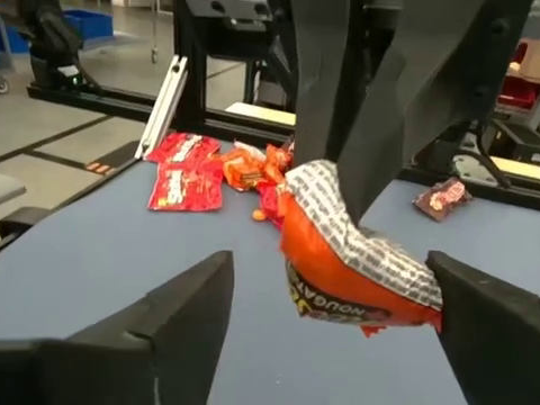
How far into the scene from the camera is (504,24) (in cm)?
9.1

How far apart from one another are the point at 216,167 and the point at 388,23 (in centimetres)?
33.3

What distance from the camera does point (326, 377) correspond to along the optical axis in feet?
0.752

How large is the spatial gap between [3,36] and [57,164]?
4.740 feet

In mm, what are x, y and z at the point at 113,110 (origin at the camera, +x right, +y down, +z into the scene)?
(-242, -142, 581)

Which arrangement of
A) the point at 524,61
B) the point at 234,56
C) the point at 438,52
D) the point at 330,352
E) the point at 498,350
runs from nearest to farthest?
the point at 498,350 → the point at 438,52 → the point at 234,56 → the point at 330,352 → the point at 524,61

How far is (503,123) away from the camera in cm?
205.0

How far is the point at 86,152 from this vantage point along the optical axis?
7.227ft

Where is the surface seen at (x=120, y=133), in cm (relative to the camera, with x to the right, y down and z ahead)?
(-98.3, -45.9, 248.4)

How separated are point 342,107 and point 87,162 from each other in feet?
7.398

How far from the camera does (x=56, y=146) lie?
7.281 ft

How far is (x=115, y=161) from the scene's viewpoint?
7.024 ft

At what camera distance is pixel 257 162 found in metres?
0.427

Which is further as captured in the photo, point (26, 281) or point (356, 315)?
point (26, 281)

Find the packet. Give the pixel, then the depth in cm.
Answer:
(350, 268), 8.2 cm

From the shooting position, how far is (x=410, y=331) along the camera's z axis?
10.49 inches

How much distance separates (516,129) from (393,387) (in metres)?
2.247

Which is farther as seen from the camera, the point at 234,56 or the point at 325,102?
the point at 234,56
